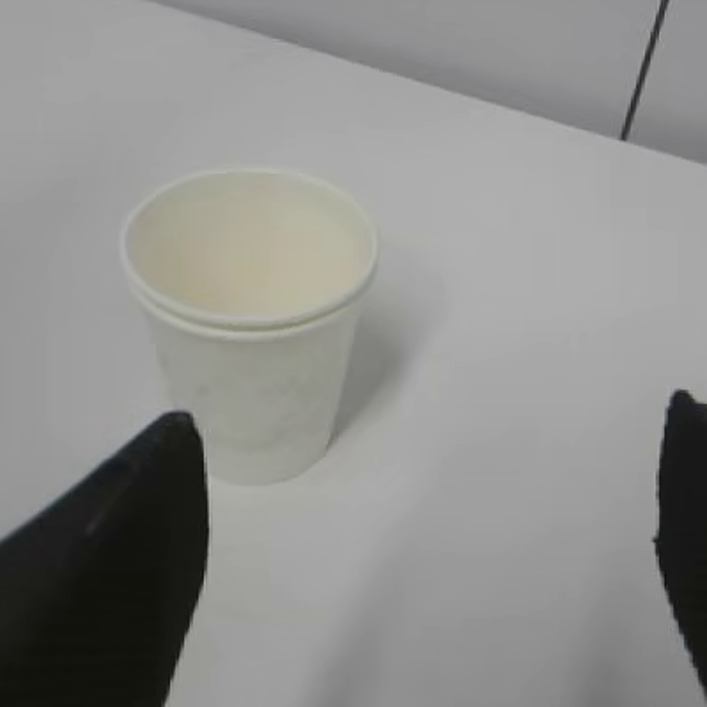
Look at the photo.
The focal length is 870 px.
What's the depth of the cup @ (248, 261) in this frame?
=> about 28.8 centimetres
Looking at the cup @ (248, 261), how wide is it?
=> about 6.7 centimetres
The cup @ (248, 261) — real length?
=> about 10.0 centimetres
